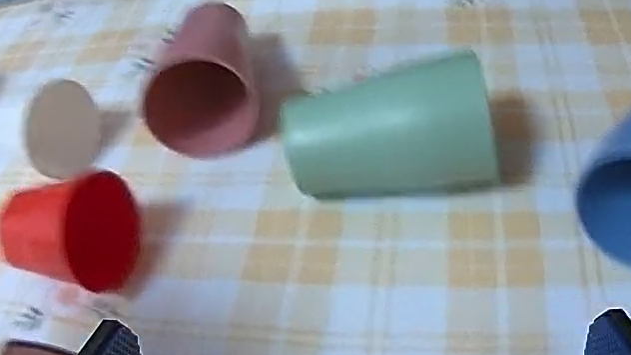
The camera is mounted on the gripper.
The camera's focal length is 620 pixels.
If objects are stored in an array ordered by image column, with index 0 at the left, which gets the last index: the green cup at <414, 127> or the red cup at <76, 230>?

the green cup

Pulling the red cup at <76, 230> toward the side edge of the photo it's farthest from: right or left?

right

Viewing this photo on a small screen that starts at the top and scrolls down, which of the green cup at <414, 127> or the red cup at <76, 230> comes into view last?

the red cup

